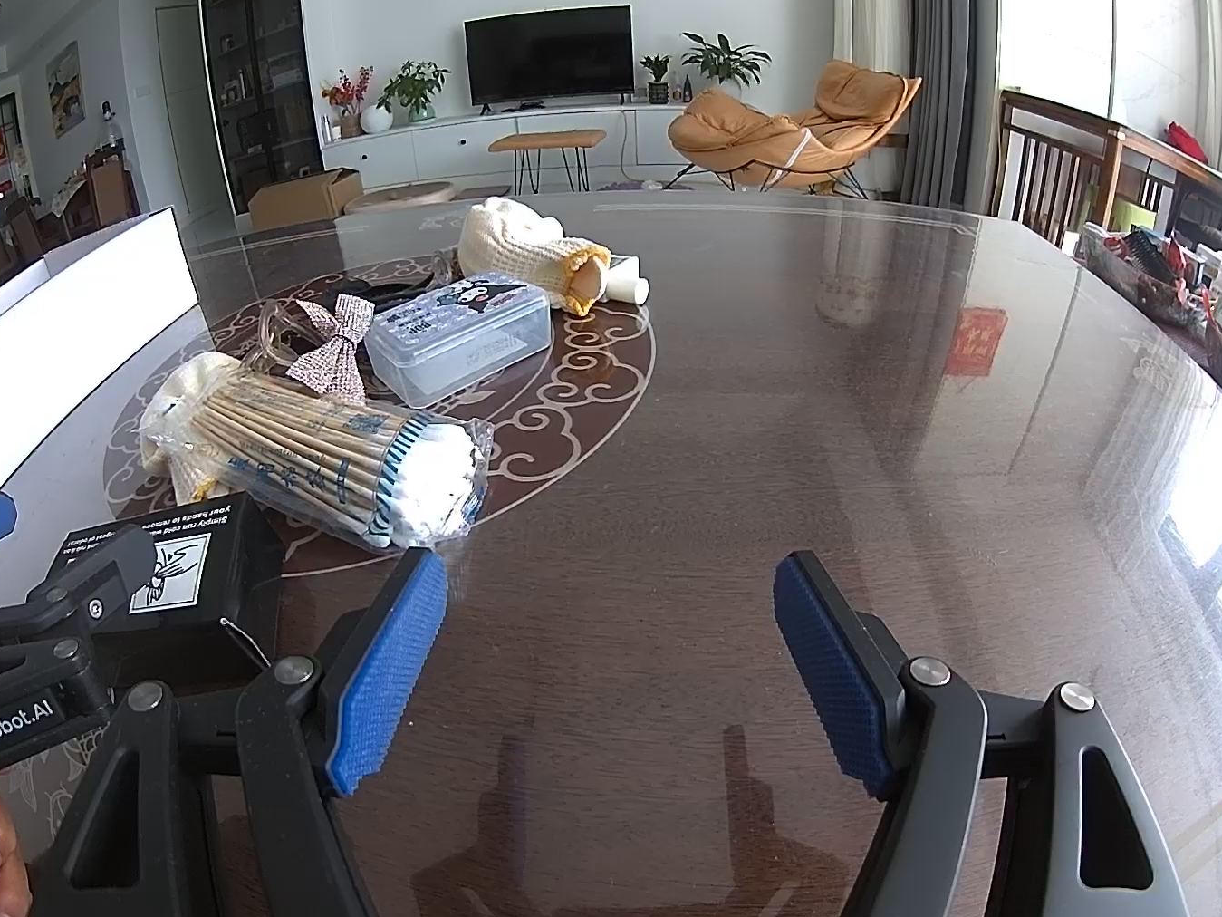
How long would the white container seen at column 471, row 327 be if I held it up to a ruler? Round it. Estimated 10 cm.
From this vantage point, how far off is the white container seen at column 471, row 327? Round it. 27 cm or so.
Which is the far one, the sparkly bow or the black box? The sparkly bow is the more distant one.
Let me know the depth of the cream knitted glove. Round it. I'd say 32 cm.
